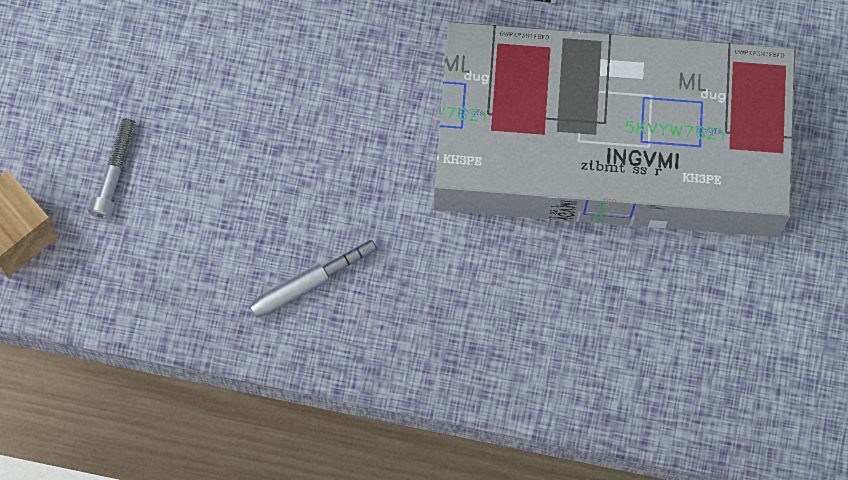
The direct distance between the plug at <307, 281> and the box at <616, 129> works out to 175 millimeters.
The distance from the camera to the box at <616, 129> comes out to 1143 millimeters.
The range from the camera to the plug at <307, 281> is 1145 millimeters.
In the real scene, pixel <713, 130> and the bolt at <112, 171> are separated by 309 millimeters, point to point.
